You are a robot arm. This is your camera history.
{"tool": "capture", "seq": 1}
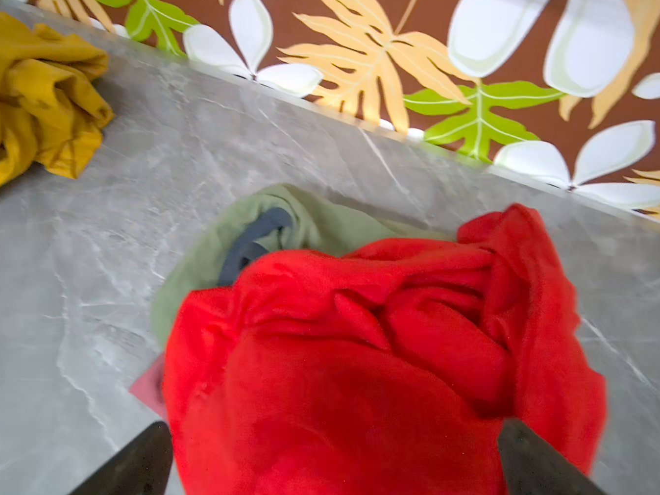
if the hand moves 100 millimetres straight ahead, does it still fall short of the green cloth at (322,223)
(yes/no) Yes.
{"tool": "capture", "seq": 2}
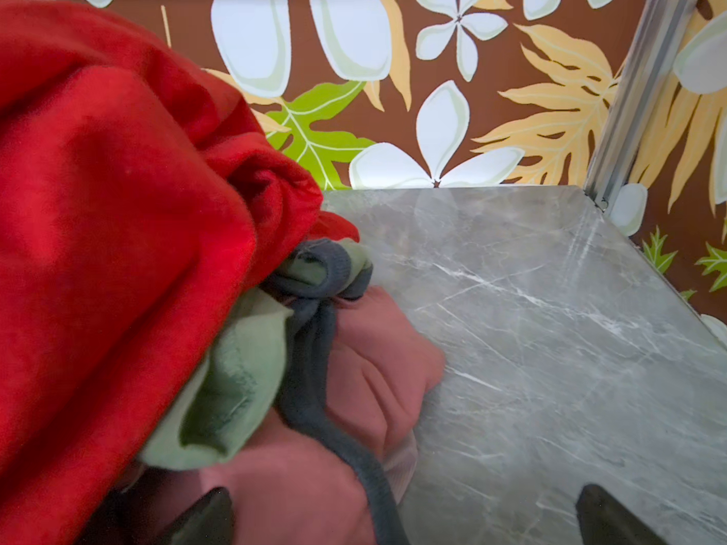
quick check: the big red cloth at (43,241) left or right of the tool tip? Left.
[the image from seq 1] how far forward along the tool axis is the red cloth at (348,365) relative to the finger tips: 57 millimetres.
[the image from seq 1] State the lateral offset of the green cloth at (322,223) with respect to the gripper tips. Left 5 millimetres.
